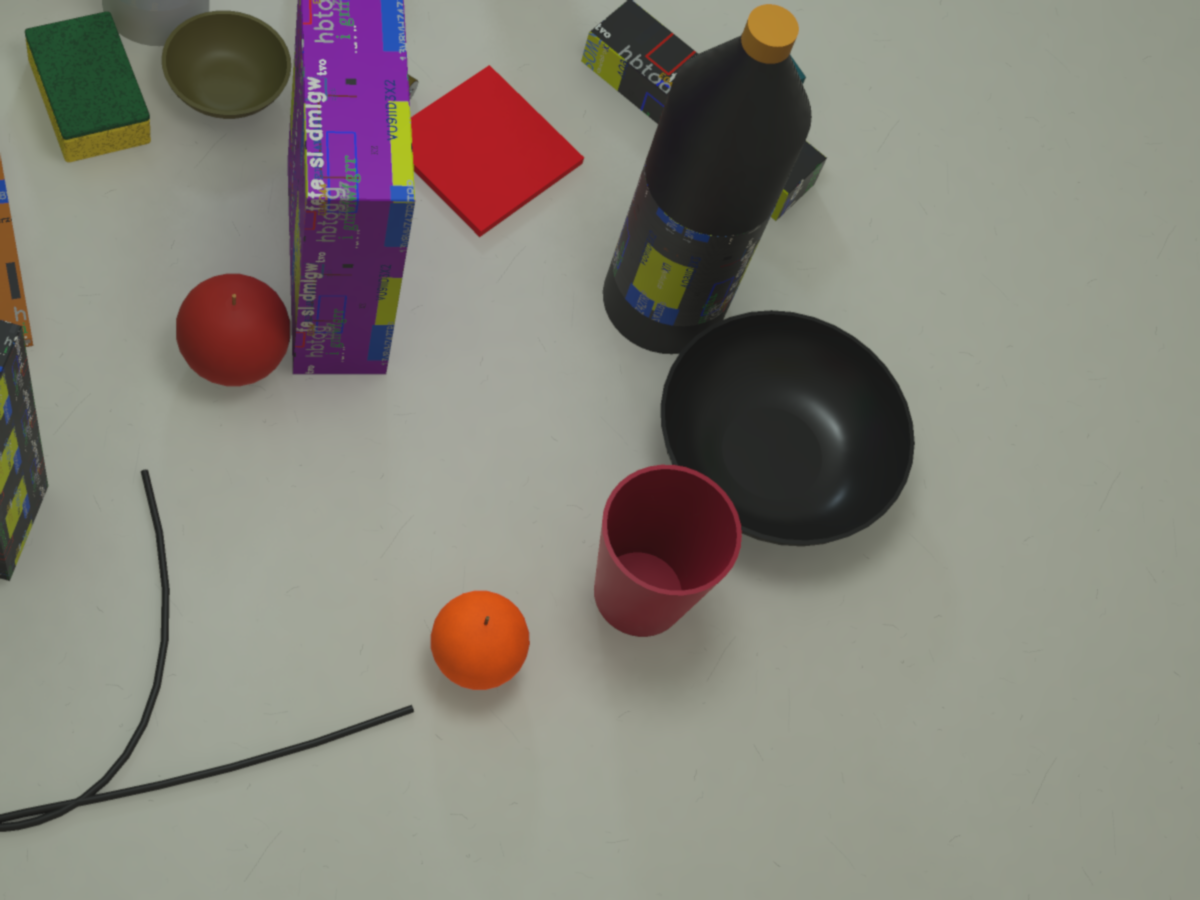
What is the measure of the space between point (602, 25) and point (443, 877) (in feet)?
2.069

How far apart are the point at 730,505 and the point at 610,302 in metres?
0.219

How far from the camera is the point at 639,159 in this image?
1.473m

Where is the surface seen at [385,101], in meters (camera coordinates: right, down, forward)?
(-0.127, -0.206, 1.196)

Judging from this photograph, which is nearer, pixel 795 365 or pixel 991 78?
pixel 795 365

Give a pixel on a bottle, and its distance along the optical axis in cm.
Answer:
[709, 185], 122.1 cm

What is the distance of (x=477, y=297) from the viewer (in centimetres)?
139.8

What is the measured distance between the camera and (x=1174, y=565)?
140.1 cm

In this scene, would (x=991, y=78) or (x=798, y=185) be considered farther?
(x=991, y=78)

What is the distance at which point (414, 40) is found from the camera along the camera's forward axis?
4.871 ft

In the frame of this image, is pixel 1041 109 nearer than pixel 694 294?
No

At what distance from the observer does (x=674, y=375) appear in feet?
4.423

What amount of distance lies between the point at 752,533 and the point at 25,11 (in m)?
0.640

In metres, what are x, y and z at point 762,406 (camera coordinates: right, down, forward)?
(0.112, -0.030, 1.395)

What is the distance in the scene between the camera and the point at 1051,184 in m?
1.529

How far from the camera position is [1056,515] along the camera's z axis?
140.2 centimetres

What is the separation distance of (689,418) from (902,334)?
0.605 feet

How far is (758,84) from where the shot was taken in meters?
1.168

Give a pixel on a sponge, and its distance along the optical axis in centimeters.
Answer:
[88, 86], 137.8 centimeters
